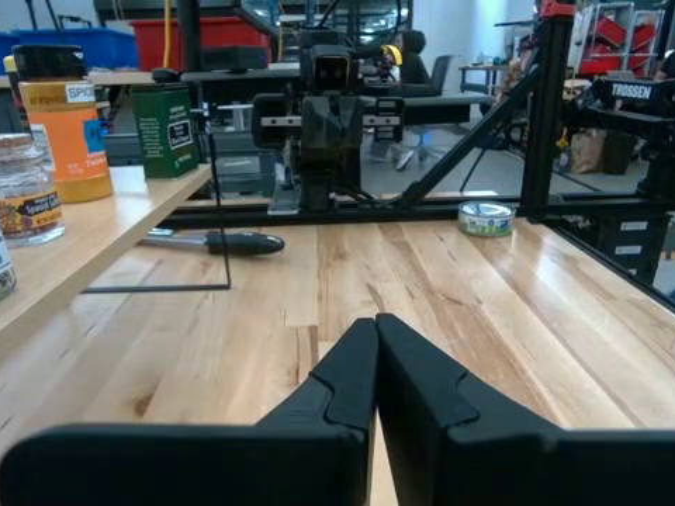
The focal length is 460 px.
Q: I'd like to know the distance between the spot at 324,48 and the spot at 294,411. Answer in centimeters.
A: 55.9 centimetres
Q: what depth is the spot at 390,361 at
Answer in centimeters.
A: 8.5 centimetres
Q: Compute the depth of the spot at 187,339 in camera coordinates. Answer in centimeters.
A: 43.6 centimetres
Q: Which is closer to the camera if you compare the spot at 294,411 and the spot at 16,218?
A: the spot at 294,411
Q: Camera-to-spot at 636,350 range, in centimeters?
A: 40.3 centimetres
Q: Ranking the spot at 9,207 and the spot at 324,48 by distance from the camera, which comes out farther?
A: the spot at 324,48
